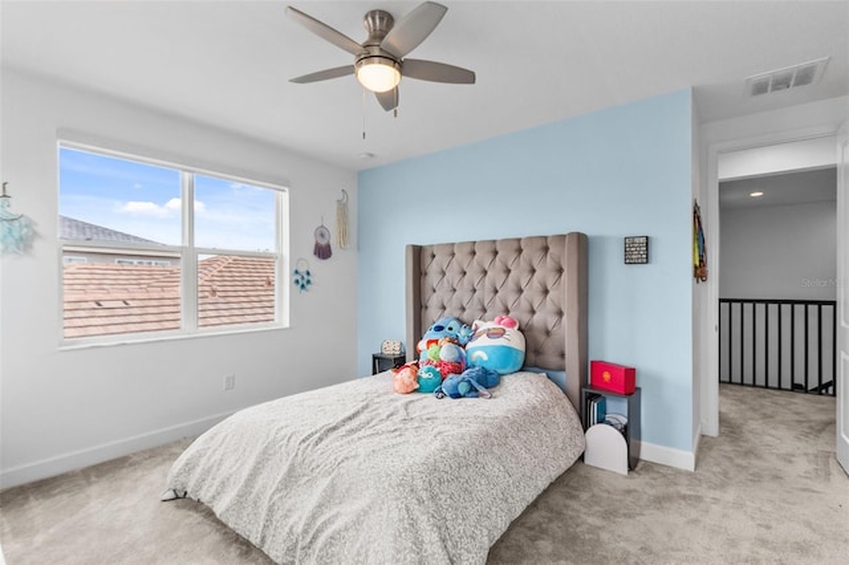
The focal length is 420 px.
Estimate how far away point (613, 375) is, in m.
2.771
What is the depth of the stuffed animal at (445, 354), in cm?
291.2
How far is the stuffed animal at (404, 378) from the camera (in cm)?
265.3
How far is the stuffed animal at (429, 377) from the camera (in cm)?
266.6
